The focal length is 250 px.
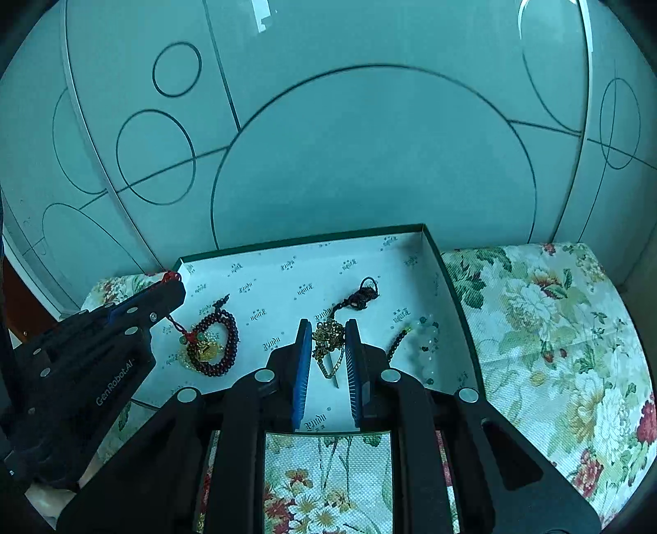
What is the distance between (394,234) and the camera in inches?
11.37

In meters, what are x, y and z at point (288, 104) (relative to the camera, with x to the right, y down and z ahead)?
(-0.042, -0.168, 0.225)

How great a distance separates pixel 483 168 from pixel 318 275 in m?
0.245

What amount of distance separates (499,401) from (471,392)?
152 mm

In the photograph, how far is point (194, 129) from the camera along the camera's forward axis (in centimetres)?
24.0

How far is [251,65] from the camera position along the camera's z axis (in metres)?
0.191

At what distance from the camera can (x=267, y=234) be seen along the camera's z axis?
34.7 cm

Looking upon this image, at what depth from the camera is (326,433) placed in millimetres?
150

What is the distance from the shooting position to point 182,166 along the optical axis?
275 mm

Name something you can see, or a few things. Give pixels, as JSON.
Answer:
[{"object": "dark red bead bracelet", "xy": [224, 343]}, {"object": "gold chain", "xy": [327, 339]}, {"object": "black cord pendant", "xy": [361, 296]}, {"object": "pale green bead bracelet", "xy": [427, 341]}, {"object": "floral cloth", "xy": [546, 341]}]

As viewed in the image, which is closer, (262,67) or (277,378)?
(277,378)

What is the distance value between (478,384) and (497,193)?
250 mm

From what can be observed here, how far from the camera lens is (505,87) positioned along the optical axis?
0.177 m

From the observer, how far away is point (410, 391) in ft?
0.227

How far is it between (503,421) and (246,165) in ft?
1.043

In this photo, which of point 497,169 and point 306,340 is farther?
point 497,169

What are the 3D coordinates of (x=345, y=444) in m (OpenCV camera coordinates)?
(0.013, 0.140, 0.162)

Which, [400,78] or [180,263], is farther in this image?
[180,263]
